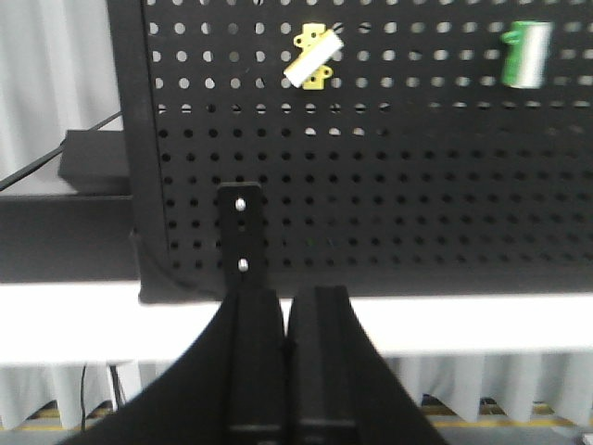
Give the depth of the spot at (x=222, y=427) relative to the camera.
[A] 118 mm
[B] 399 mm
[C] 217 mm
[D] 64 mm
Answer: D
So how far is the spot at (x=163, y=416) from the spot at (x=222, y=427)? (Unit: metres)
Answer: 0.008 m
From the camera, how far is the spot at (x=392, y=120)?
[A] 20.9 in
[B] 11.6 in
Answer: B
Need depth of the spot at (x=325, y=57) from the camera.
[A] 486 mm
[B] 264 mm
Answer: B
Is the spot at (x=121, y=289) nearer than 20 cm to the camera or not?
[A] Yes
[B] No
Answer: B
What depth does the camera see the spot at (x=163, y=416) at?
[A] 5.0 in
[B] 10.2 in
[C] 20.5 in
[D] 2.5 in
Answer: D
